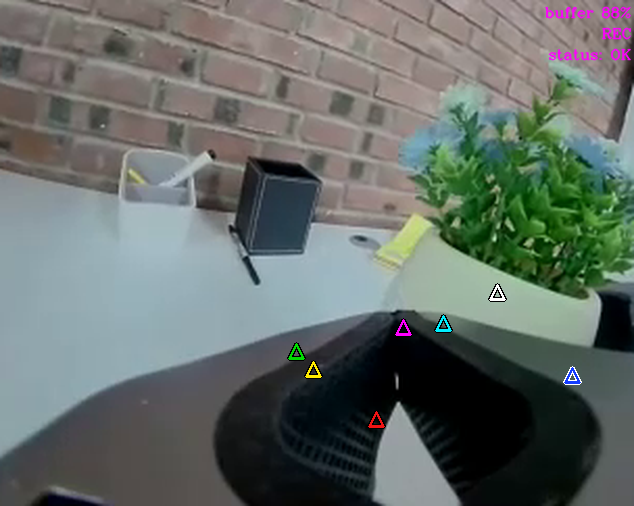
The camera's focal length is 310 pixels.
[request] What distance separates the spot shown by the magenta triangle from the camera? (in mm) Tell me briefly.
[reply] Roughly 87 millimeters.
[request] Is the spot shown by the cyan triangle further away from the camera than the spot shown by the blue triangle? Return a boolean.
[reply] True
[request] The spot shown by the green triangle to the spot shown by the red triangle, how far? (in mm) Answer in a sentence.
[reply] It comes to 33 millimeters.
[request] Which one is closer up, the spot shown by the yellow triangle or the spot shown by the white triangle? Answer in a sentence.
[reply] The closer one is the spot shown by the yellow triangle.
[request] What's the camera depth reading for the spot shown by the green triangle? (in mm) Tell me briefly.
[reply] Estimated at 74 millimeters.
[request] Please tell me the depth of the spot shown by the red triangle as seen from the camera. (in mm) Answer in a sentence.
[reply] I'd estimate 86 millimeters.
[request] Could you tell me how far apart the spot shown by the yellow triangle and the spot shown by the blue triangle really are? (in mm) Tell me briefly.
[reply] Somewhere around 48 millimeters.
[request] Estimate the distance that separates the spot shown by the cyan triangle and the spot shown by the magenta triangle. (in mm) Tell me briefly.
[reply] Approximately 11 millimeters.
